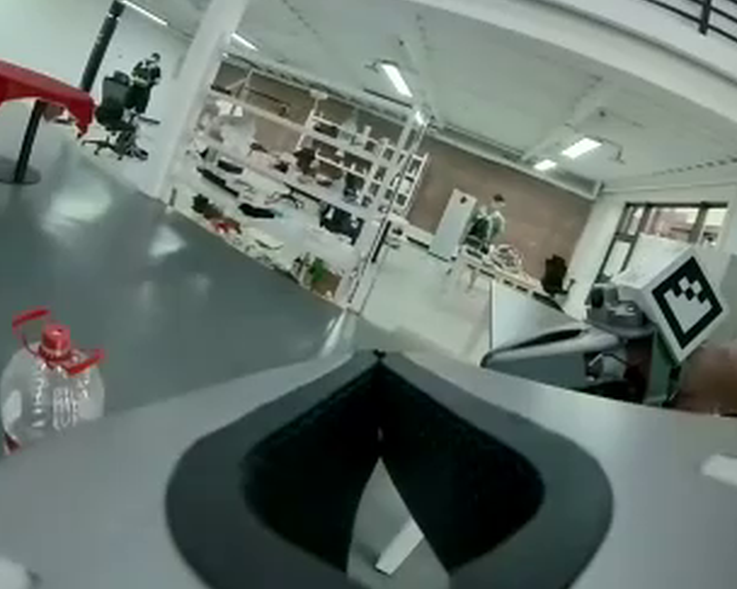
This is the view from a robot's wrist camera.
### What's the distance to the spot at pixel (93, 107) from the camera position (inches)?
around 84.6 inches

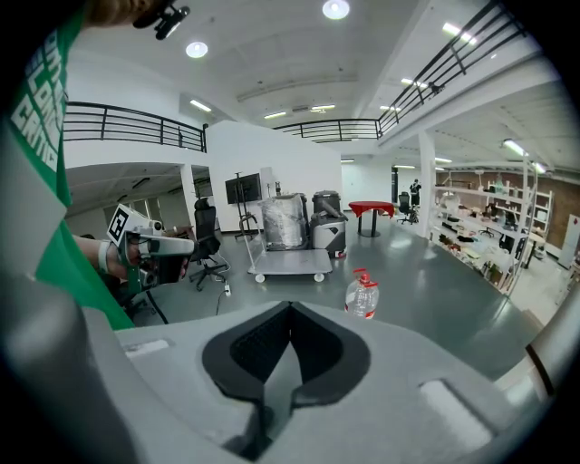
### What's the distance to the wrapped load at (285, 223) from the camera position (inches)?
around 86.7 inches

